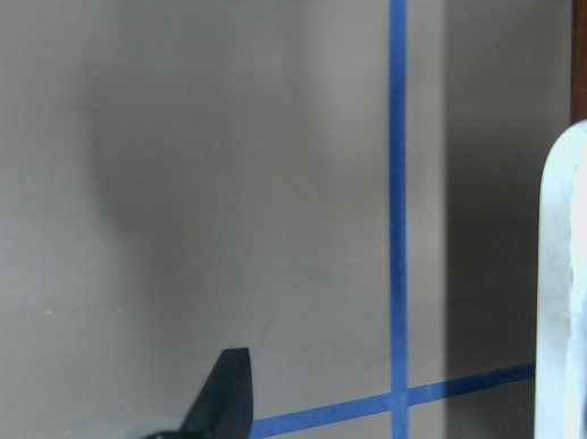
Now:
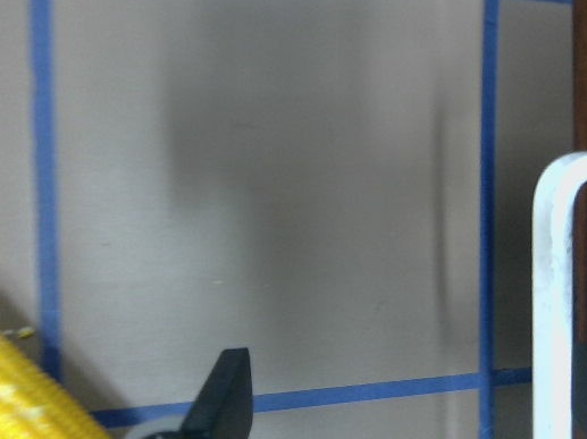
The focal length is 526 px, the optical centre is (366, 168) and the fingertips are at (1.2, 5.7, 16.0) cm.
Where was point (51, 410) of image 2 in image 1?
out of view
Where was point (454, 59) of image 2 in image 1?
[353, 24]
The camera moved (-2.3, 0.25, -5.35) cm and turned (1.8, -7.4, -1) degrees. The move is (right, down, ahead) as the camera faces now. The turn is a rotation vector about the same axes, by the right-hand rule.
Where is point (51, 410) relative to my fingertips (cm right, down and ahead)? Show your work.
In image 1: out of view, so can't triangulate
Depth ≈ 24.0 cm
Right of the camera = (x - centre x) * depth / focal length = (51 - 366) * 24.0 / 526 = -14.4 cm
Down from the camera = (y - centre y) * depth / focal length = (410 - 168) * 24.0 / 526 = 11.0 cm
From the fingertips = (right, down, depth) - fingertips = (-14.4, 11.0, 24.0) - (1.2, 5.7, 16.0) = (-15.6, 5.3, 8.0) cm
Is that point where the fingertips would close? no
